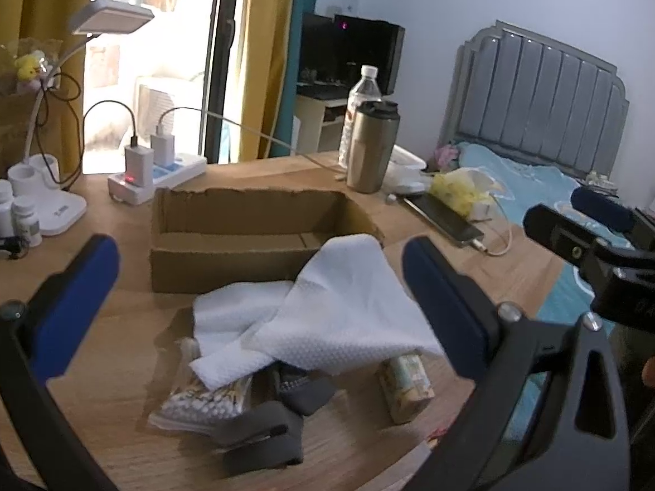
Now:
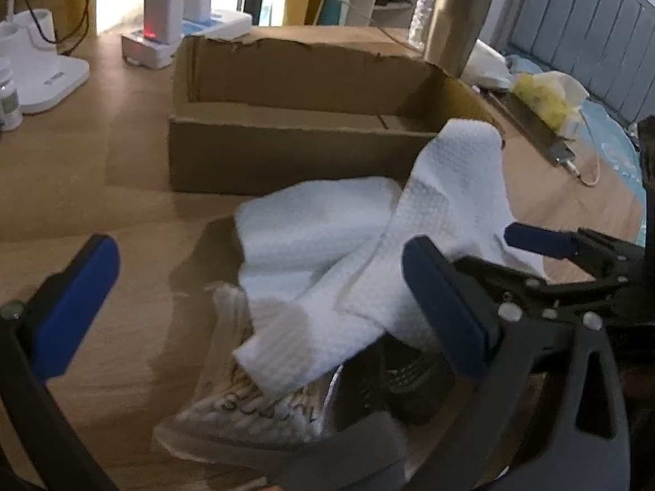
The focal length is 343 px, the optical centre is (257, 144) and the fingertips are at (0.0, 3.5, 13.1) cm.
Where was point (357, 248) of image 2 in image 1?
[261, 317]
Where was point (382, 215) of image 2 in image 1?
[277, 300]
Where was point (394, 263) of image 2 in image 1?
[284, 323]
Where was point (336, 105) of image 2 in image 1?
[265, 230]
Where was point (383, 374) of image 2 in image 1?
[278, 384]
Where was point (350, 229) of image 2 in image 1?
[255, 307]
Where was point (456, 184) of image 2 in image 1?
[341, 277]
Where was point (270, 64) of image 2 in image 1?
[215, 206]
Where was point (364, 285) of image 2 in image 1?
[261, 335]
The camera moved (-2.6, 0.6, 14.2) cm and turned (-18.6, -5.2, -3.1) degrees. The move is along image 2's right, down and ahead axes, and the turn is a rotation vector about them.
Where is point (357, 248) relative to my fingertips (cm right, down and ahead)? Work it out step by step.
In image 1: (261, 317)
Lens distortion: too large to triangulate
Depth ≈ 16.2 cm
Right of the camera ≈ 5.1 cm
Down from the camera ≈ 5.3 cm
Offset = (right, down, depth) - fingertips = (5.1, 5.3, 16.2) - (0.0, 3.5, 13.1) = (5.1, 1.8, 3.1) cm
Between the fingers? no
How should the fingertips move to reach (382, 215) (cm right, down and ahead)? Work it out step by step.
In image 1: (277, 300)
Lens distortion: too large to triangulate
Depth ≈ 17.5 cm
Right of the camera ≈ 6.8 cm
Down from the camera ≈ 3.9 cm
Offset = (right, down, depth) - fingertips = (6.8, 3.9, 17.5) - (0.0, 3.5, 13.1) = (6.8, 0.4, 4.4) cm
Between the fingers? no
